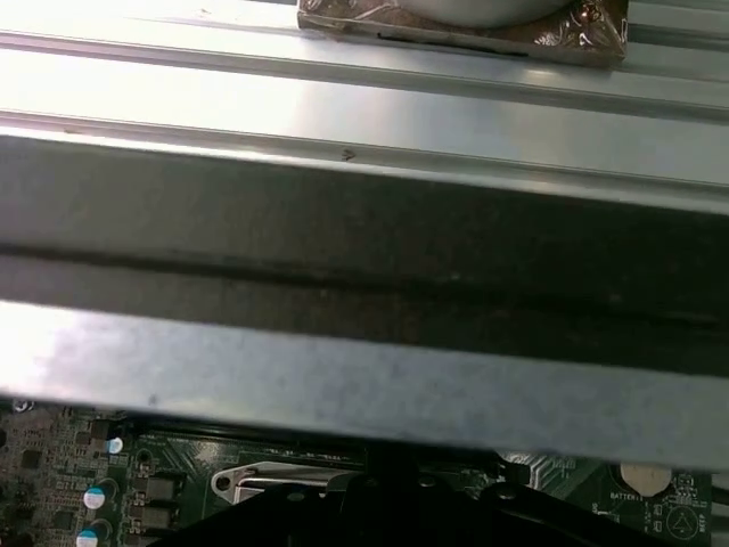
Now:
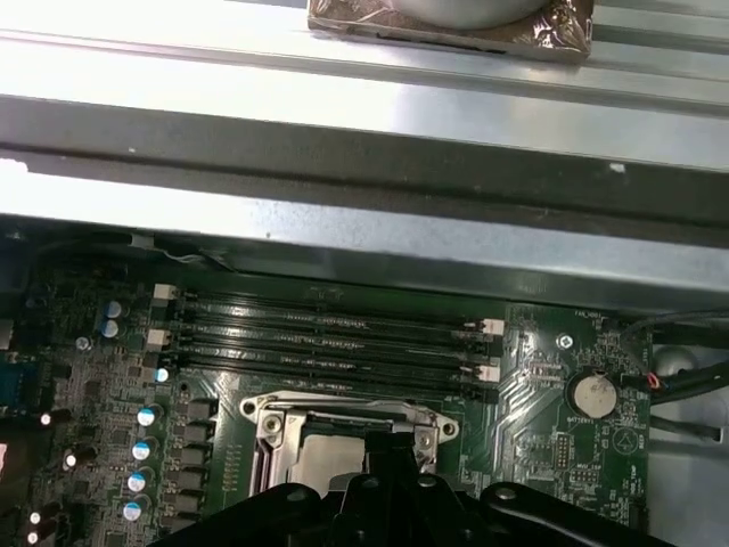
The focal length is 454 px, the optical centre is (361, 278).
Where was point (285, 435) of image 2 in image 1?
hidden
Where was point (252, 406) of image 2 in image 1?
[226, 480]
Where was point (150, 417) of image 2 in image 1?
[100, 498]
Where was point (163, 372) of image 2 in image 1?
[117, 441]
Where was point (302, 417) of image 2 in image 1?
hidden
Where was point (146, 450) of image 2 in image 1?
[93, 540]
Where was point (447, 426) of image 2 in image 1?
hidden
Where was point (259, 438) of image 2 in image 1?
hidden
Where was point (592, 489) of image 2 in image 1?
out of view
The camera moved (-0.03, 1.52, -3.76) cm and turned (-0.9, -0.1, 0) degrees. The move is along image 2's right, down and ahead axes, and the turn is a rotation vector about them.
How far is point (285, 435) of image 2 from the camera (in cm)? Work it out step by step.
In image 1: hidden, so can't triangulate
Depth ≈ 20.4 cm
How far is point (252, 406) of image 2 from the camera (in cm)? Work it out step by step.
In image 1: (226, 480)
Lens distortion: small
Without the rotation = (226, 480) rotated by (0.9, 0.1, 0) degrees = (228, 471)
Parallax in y = 471 − 406 = 65 px
Pixels from centre = 471 − 278 = 193 px
Depth = (focal length × move down − pixels from centre × move ahead) / parallax = (454 × 1.52 − 193 × (-3.76)) / 65 = (690.08 − (-725.68)) / 65 = 1415.76 / 65 = 21.8 cm
